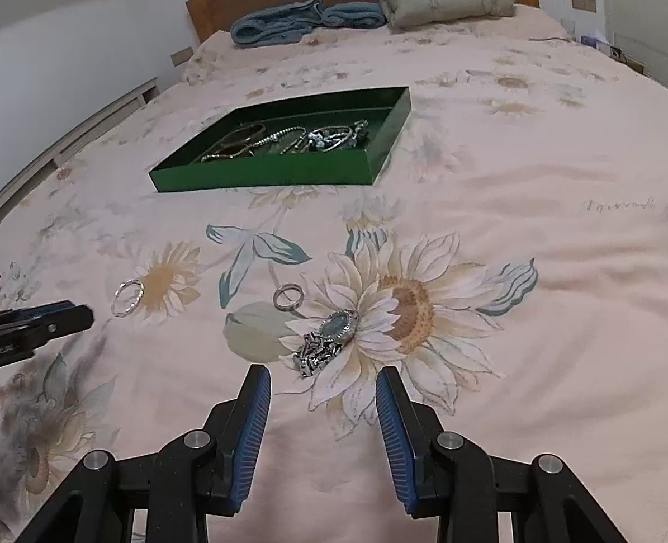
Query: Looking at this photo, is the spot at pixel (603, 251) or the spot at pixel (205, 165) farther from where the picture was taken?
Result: the spot at pixel (205, 165)
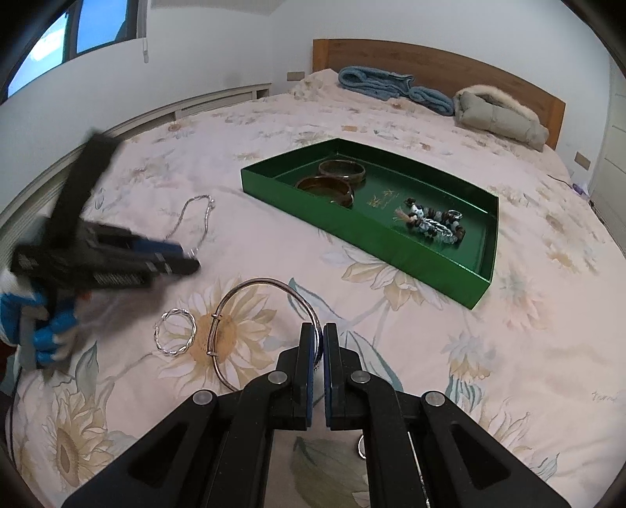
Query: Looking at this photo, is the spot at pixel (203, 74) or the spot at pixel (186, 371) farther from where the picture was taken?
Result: the spot at pixel (203, 74)
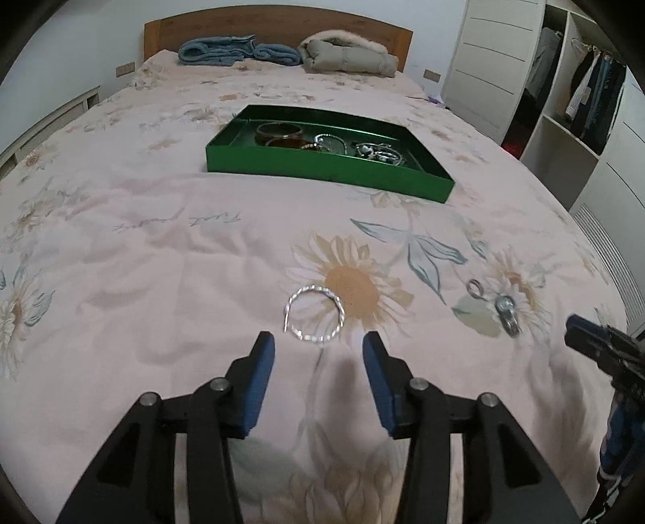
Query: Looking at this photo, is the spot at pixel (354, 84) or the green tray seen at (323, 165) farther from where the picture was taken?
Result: the spot at pixel (354, 84)
